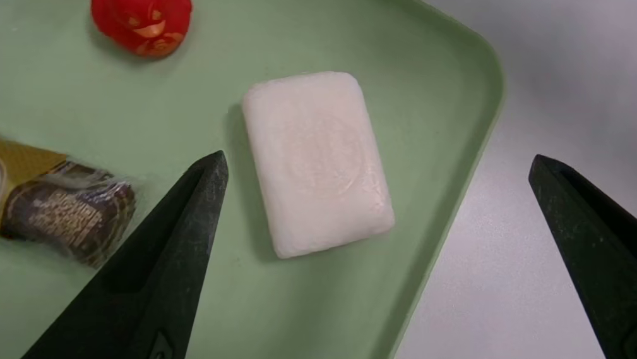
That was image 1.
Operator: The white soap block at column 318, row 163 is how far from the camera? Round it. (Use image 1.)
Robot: 0.19 m.
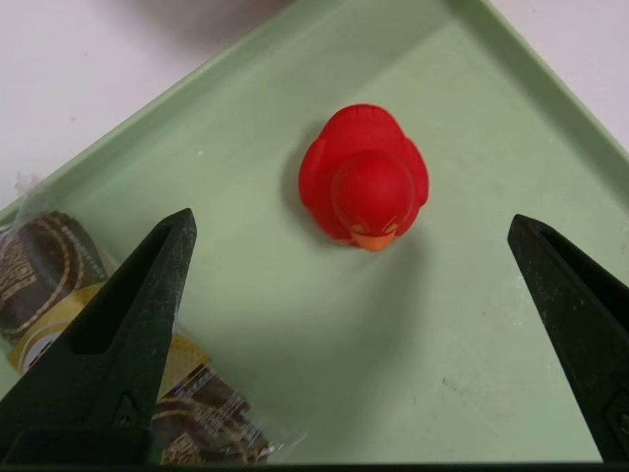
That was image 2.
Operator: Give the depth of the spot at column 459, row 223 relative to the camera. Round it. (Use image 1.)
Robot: About 0.22 m.
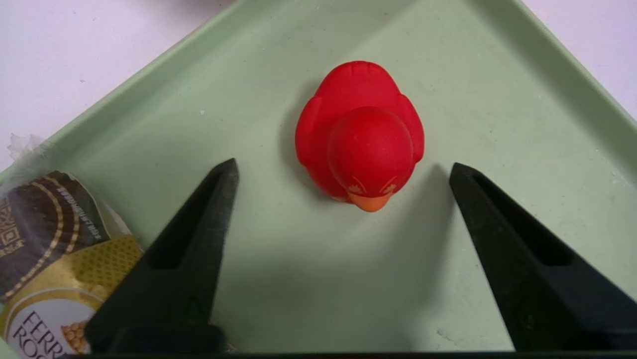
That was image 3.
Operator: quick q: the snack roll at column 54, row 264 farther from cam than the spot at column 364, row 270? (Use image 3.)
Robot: no
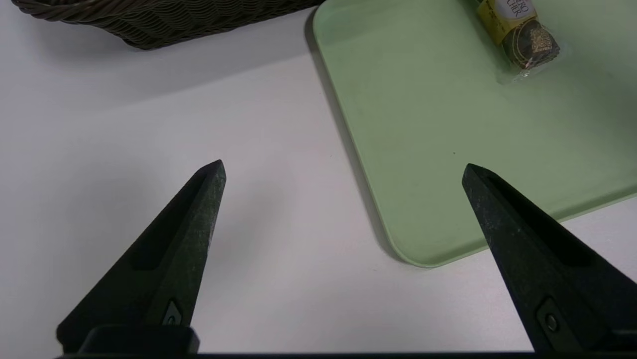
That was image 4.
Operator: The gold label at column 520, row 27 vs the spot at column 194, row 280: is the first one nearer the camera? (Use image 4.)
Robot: no
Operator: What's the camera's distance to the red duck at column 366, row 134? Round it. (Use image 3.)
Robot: Its depth is about 0.09 m.
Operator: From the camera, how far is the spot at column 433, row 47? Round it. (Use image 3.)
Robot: 0.14 m.
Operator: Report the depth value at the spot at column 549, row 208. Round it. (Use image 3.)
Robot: Depth: 0.13 m.
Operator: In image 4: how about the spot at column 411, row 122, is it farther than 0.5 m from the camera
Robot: no
